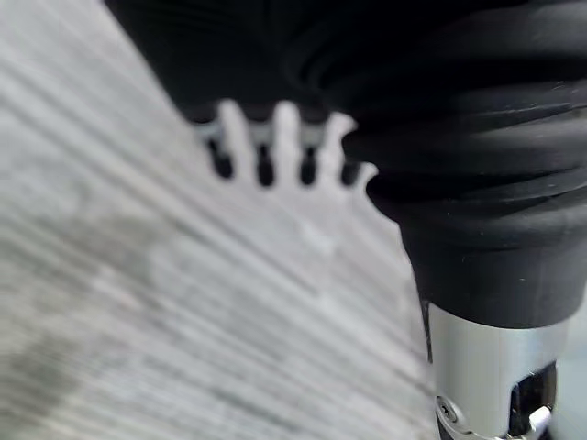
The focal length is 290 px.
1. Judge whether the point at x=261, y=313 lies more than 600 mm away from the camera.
No
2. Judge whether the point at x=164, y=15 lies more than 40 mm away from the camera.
Yes
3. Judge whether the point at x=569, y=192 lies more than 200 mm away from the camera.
No
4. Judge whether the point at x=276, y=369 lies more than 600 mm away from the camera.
No
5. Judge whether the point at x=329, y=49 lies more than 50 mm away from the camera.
Yes
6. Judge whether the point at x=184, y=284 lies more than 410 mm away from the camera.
No
